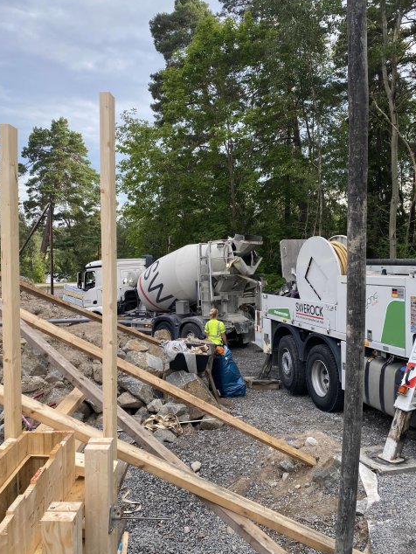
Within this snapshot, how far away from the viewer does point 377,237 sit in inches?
807

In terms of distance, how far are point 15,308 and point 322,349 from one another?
6.41 meters

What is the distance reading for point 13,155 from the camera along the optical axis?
7.69 feet

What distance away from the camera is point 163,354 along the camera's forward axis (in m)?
8.45

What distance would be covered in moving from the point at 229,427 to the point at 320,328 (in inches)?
88.8

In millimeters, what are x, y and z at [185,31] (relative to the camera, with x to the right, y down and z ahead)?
(-1219, -13441, 26566)

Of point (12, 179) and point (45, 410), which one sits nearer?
point (12, 179)

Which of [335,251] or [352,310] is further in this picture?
[335,251]

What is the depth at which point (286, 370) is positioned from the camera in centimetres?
925

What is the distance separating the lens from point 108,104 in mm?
2417

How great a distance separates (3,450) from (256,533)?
1.57 meters

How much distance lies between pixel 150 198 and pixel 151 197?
90 mm

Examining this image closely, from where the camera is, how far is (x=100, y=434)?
2797 millimetres

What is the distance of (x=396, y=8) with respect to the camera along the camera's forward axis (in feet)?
53.2

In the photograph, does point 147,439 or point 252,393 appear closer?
point 147,439

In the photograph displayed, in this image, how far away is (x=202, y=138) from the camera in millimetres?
21494

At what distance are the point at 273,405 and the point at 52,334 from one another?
5017mm

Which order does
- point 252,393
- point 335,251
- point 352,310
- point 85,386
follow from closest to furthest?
point 352,310
point 85,386
point 335,251
point 252,393

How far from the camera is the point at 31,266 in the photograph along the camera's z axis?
1766 inches

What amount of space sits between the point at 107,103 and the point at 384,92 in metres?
19.9

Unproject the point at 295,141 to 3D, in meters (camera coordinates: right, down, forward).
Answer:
(3.90, -5.99, 21.48)

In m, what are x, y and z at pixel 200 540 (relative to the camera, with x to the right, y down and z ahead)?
(-0.06, 2.25, 4.16)

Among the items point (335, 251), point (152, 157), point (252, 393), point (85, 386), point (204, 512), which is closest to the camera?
point (85, 386)
